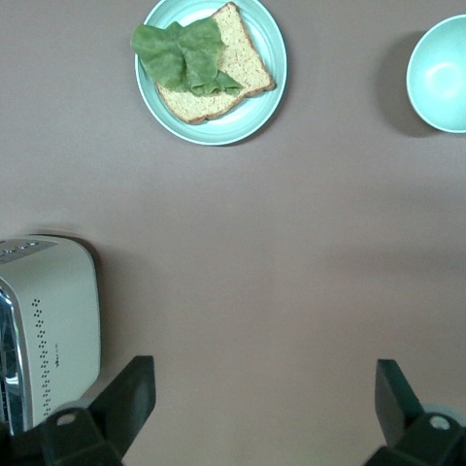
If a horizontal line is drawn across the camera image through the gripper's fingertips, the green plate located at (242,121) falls above it.
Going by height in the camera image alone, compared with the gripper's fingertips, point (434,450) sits lower.
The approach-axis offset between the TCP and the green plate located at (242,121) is 368 mm.
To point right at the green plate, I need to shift 55 mm left and 189 mm up.
